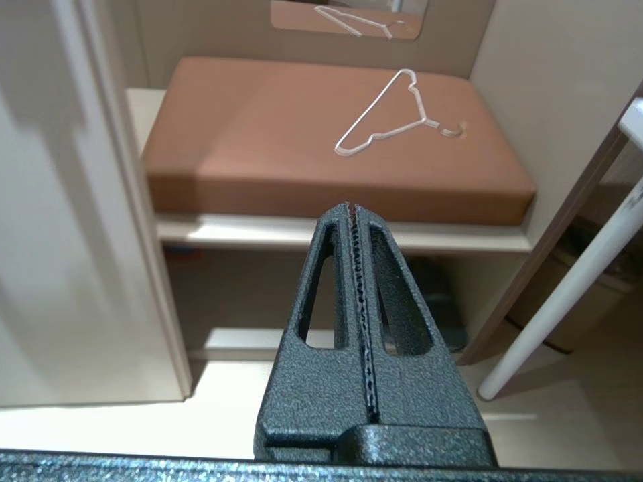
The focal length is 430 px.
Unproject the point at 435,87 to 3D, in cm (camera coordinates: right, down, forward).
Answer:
(25.9, -35.1, 99.2)

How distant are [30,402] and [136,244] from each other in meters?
0.560

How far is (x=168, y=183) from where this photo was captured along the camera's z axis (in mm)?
706

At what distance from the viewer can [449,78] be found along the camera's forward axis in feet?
3.402

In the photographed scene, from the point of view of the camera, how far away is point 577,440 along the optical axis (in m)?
1.000

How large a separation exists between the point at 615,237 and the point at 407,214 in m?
0.319

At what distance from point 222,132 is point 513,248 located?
22.51 inches

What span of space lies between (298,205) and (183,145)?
0.738 feet

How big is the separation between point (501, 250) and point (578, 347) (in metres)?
0.581

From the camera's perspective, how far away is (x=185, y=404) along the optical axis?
0.943m

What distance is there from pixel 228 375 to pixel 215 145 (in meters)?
0.546

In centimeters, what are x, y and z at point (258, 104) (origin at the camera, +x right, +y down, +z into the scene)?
(-12.5, -27.1, 85.0)

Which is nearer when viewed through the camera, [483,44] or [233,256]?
[483,44]

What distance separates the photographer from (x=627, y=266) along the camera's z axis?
38.08 inches

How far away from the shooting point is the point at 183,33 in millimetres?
958

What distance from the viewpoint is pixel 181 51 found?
3.233 ft

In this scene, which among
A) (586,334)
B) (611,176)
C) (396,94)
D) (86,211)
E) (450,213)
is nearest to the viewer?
(86,211)

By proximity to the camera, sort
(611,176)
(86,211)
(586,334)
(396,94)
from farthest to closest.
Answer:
(586,334) > (396,94) > (611,176) > (86,211)

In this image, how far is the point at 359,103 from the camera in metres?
0.896

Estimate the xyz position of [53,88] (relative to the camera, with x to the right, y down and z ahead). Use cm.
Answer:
(-27.8, -15.8, 43.3)

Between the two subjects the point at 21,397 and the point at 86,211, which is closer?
the point at 86,211

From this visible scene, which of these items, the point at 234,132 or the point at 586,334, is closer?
the point at 234,132

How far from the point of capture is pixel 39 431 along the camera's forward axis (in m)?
0.866
